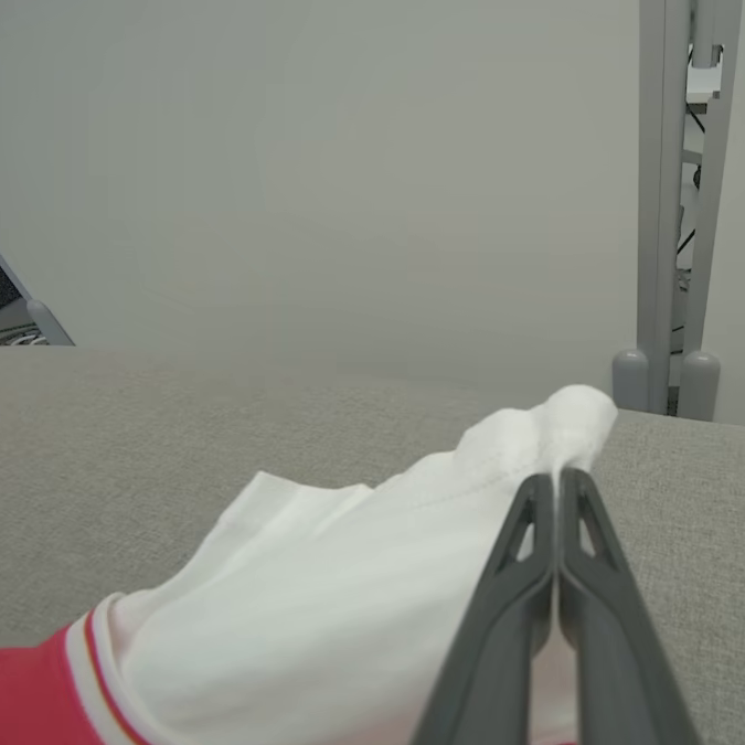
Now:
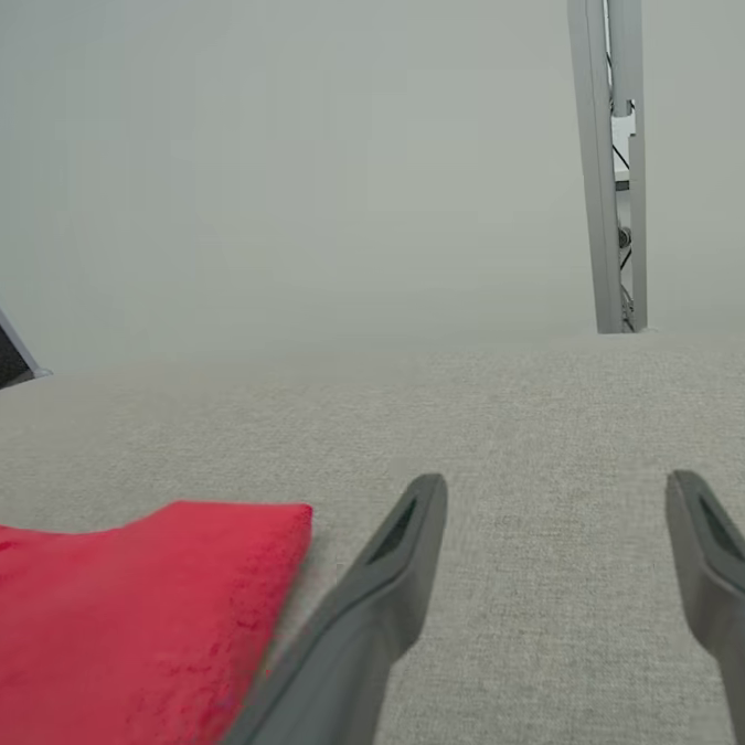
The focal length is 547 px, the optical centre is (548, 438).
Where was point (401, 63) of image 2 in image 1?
out of view
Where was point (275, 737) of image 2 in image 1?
on the gripper
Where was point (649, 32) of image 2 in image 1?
out of view
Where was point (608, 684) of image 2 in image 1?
out of view
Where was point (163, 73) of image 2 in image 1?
out of view
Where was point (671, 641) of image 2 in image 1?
out of view
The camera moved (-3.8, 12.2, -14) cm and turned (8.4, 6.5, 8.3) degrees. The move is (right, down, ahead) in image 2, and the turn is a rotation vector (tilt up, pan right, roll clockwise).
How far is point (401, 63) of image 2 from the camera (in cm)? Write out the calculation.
In image 1: out of view, so can't triangulate
Depth by eye ~ 59.4 cm
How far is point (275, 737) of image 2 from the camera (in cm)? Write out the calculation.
In image 1: it moves with the camera, so can't triangulate
Depth by eye ~ 6.0 cm
